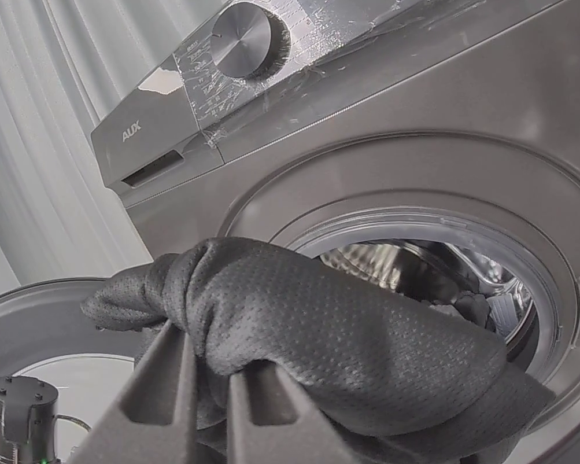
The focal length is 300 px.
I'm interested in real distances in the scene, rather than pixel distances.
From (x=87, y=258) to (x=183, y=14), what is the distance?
1.50 meters

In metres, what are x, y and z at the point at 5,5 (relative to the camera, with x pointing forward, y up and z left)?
(0.859, 1.221, 1.570)

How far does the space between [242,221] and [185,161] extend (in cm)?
8.8

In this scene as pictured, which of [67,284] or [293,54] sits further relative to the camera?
[67,284]

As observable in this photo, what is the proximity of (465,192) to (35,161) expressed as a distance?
2.02m

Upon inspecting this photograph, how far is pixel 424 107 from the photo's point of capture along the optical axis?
19.2cm

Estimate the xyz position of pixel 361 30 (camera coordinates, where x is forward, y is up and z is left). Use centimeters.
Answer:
(16.9, 12.4, -5.3)

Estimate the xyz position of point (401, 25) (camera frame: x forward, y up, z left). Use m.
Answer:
(0.162, 0.123, -0.078)

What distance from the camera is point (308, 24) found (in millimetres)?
180

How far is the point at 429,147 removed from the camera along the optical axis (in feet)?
0.70

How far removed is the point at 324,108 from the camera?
0.21 meters

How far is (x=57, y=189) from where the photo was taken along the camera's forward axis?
4.464 feet

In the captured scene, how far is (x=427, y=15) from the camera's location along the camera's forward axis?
155mm

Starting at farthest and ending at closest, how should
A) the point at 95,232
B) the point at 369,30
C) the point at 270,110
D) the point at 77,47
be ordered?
the point at 95,232 > the point at 77,47 > the point at 270,110 > the point at 369,30

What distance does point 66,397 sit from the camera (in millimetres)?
276

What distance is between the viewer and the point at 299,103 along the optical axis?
0.22 metres

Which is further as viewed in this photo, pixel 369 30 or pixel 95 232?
pixel 95 232

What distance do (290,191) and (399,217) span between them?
97mm

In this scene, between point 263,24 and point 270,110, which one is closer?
point 263,24

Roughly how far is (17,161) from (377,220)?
7.505 ft

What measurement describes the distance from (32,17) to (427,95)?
1.73 meters

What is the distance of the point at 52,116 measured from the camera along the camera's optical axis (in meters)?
1.09

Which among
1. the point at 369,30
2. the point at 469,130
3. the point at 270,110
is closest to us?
the point at 369,30
